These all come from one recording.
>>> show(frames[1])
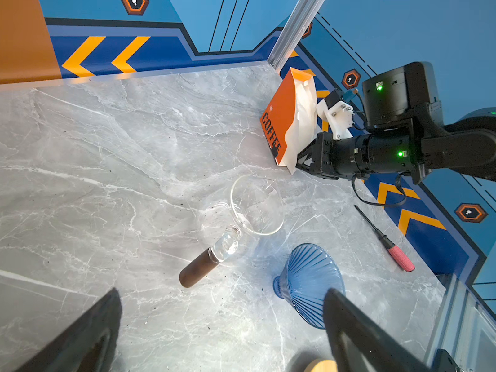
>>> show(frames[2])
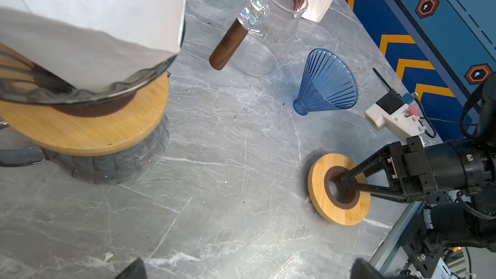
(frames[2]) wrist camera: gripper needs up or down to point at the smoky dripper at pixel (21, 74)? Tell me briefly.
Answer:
Up, in its own frame.
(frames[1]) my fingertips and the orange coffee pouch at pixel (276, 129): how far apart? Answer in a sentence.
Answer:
The orange coffee pouch at pixel (276, 129) is 0.400 m away.
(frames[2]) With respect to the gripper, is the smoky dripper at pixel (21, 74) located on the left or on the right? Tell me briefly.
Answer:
Left, as far as I can tell.
